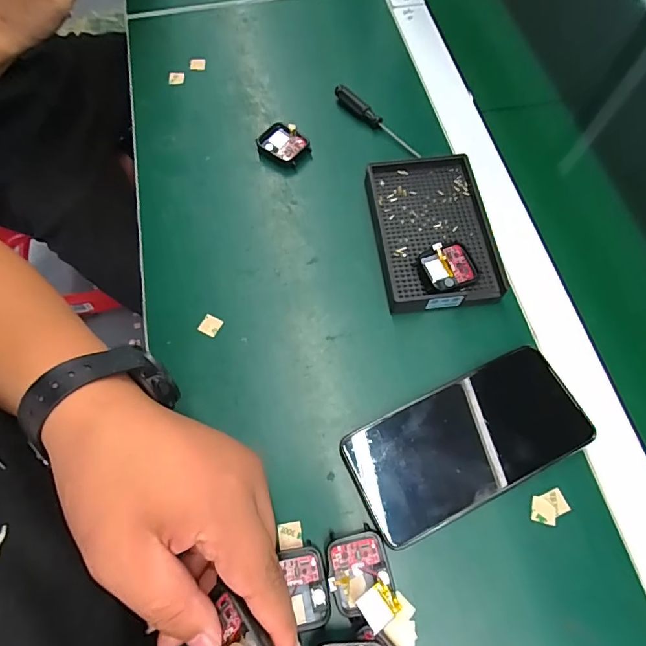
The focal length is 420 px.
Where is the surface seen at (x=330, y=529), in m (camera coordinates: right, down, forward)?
(0.005, 0.137, 0.277)

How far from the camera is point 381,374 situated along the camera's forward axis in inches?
12.41

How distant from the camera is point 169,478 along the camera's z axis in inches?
7.03

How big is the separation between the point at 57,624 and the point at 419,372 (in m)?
0.27

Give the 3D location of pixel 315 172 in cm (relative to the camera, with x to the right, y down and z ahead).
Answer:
(-0.7, -14.2, 39.5)

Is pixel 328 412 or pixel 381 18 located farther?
pixel 381 18

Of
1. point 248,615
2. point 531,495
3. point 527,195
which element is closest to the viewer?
point 248,615

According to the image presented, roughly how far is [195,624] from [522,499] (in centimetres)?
21.5

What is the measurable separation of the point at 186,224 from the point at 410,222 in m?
0.20

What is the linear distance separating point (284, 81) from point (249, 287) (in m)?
0.24

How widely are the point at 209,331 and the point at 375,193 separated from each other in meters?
0.18

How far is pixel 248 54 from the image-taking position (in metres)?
0.45

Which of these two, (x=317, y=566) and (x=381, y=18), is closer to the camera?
(x=317, y=566)

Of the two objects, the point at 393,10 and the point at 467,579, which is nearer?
the point at 467,579

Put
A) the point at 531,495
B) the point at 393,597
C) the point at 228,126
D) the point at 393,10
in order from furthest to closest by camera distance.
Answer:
the point at 393,10, the point at 228,126, the point at 531,495, the point at 393,597

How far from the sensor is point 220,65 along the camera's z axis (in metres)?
0.45

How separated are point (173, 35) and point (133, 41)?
0.153ft

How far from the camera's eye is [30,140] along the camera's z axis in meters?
0.61

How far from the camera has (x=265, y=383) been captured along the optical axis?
12.43 inches

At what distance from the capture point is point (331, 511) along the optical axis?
28.2 centimetres

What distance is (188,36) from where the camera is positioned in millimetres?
464

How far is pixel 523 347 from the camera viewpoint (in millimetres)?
309

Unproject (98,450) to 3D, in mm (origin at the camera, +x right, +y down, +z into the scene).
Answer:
(-101, 57, 187)
